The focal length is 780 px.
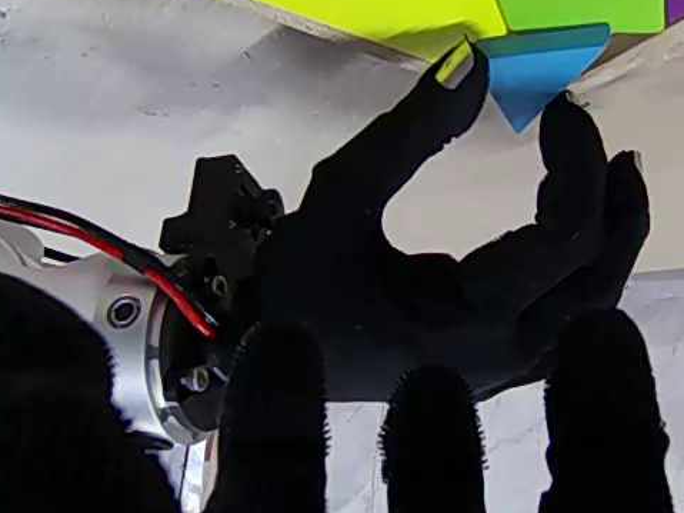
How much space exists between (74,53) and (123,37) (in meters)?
0.037

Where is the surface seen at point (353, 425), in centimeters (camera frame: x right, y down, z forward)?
(1.7, 20.3, 94.0)

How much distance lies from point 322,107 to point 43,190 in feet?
1.087

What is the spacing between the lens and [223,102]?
0.392 meters

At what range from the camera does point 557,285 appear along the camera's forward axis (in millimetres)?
261

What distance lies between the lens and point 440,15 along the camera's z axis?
9.82 inches

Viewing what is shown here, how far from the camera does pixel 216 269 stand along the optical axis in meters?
0.305

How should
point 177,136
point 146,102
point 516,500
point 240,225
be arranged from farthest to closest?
point 516,500, point 177,136, point 146,102, point 240,225

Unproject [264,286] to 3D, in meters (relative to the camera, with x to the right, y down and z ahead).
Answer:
(-0.026, 0.011, 0.278)

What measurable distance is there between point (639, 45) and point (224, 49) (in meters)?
0.169

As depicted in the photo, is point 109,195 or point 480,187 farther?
point 109,195

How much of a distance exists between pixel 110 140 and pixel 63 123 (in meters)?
0.027

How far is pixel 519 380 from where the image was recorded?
28.2cm

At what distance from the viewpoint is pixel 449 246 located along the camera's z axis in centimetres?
59.3

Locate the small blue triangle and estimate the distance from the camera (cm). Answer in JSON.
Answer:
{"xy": [544, 67], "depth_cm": 25.9}

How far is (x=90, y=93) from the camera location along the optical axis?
16.11 inches

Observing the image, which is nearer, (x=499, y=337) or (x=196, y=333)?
(x=499, y=337)

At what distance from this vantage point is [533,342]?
26.4 cm
